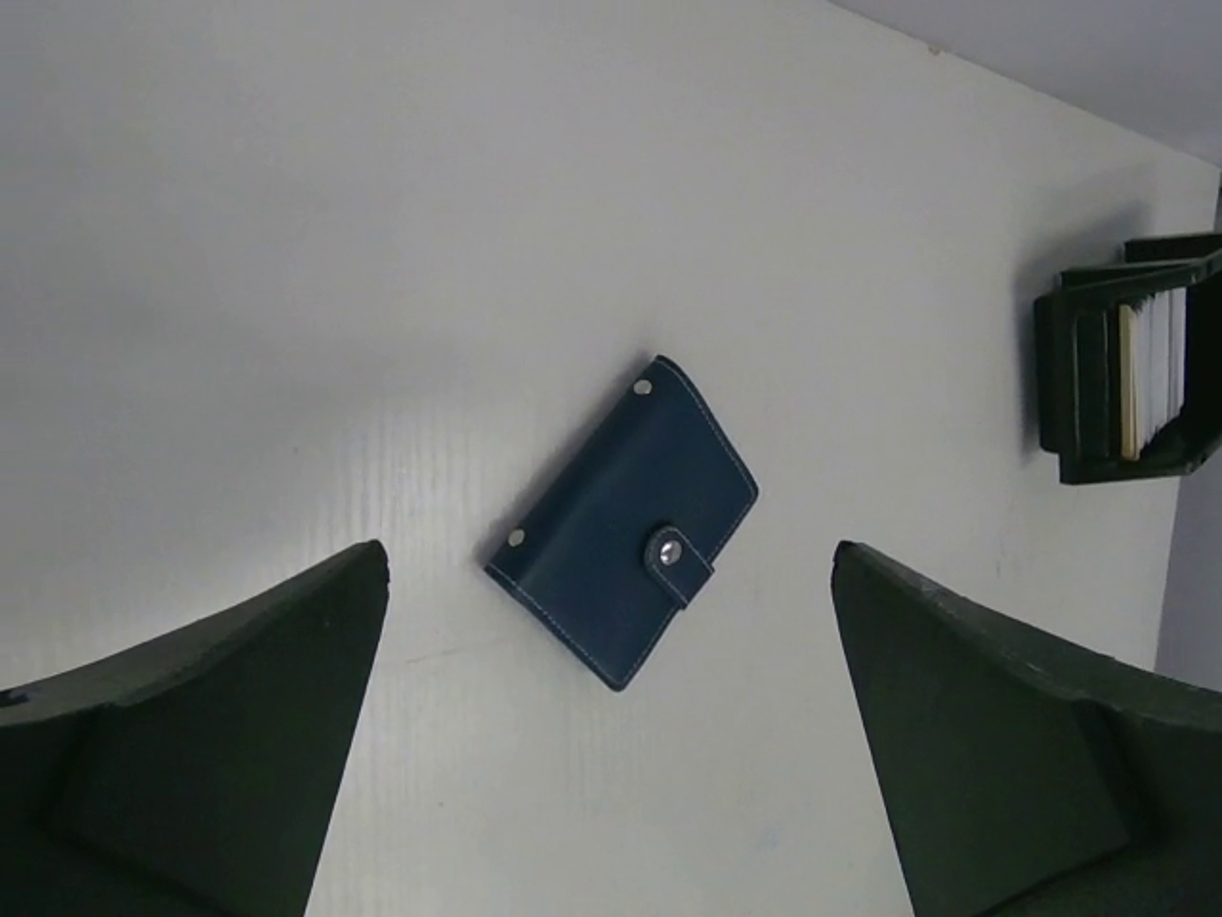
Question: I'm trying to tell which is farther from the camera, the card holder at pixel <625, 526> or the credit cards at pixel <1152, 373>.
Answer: The credit cards

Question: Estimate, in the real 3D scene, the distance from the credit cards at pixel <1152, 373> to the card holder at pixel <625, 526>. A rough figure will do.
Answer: Approx. 14 in

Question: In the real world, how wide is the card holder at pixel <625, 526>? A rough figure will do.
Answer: Approx. 4 in

